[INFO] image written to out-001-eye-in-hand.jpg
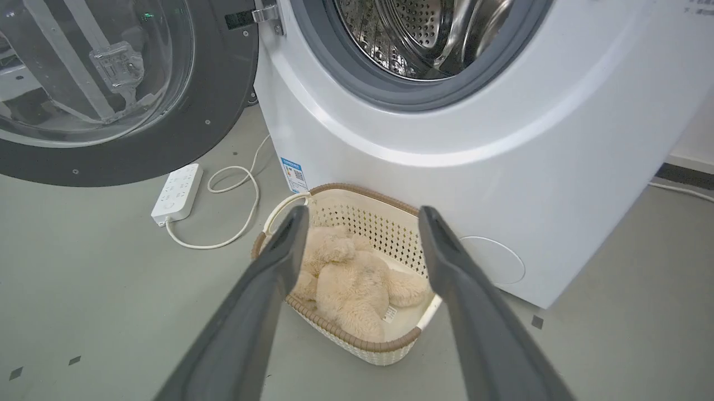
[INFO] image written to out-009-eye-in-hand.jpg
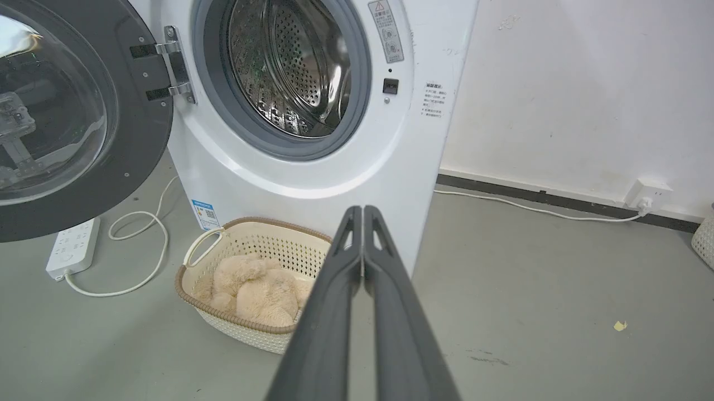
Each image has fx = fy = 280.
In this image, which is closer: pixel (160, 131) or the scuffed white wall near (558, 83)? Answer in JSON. {"estimate": "pixel (160, 131)"}
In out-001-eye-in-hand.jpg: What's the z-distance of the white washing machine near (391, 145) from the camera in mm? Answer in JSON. {"estimate_mm": 435}
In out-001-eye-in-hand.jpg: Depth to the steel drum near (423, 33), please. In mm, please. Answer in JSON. {"estimate_mm": 649}
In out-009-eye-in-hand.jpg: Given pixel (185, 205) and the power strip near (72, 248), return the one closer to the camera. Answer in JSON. {"estimate": "power strip near (72, 248)"}
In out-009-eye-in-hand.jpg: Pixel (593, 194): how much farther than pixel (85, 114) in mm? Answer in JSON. {"estimate_mm": 477}
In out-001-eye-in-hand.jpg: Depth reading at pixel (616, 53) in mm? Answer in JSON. {"estimate_mm": 216}
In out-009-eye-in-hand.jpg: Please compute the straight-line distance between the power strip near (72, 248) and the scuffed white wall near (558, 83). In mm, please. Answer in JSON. {"estimate_mm": 1426}
